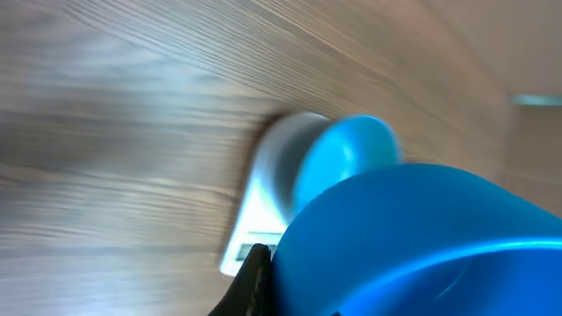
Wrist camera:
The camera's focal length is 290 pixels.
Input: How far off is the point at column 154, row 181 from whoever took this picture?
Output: Around 11.3 in.
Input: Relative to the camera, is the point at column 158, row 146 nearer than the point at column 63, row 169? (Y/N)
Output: N.
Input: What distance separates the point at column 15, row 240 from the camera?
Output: Around 9.1 in.
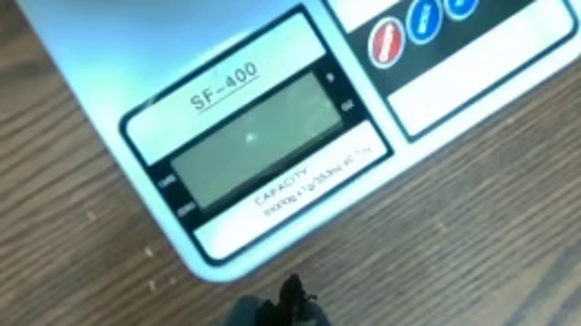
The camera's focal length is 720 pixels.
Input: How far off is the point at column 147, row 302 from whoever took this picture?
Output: Around 9.5 in.
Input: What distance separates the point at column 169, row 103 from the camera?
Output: Around 8.6 in.
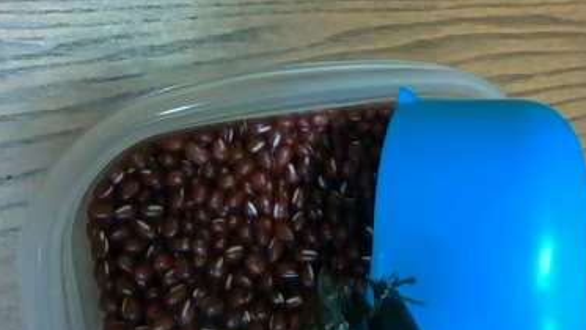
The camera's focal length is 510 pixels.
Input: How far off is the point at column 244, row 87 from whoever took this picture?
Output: Around 8.1 in.
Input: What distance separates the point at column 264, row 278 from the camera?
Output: Around 6.7 in.
